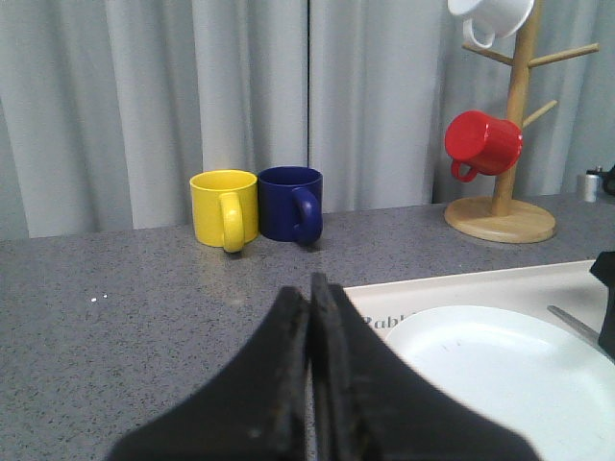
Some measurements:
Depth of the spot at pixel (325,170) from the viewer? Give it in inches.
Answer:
27.6 inches from the camera.
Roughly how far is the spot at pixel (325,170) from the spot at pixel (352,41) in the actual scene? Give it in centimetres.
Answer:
That's roughly 18.4 centimetres.
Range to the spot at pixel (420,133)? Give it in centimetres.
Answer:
71.0 centimetres from the camera.
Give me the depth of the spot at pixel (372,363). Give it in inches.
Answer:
The camera is 3.1 inches from the spot at pixel (372,363).
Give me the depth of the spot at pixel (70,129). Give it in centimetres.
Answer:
That's 63.8 centimetres.
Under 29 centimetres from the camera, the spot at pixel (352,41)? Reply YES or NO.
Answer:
NO.
